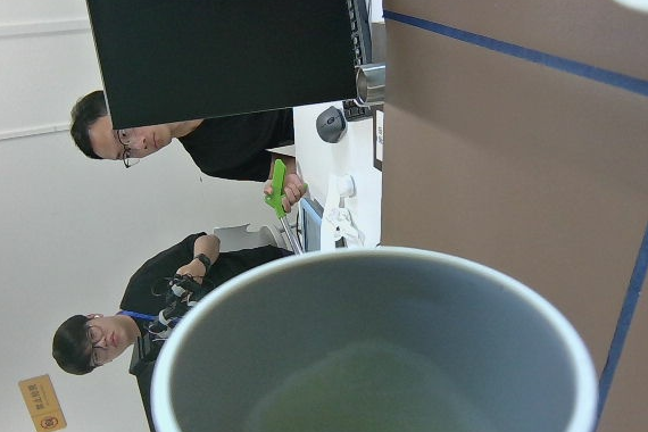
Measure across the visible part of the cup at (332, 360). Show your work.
Actual size ≈ 9.2 cm
Endpoints: (158, 360), (590, 360)
Size in pixels = 590 - 158 = 432 px
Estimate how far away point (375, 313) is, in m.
0.151
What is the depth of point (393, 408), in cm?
15.5
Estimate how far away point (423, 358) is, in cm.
15.2
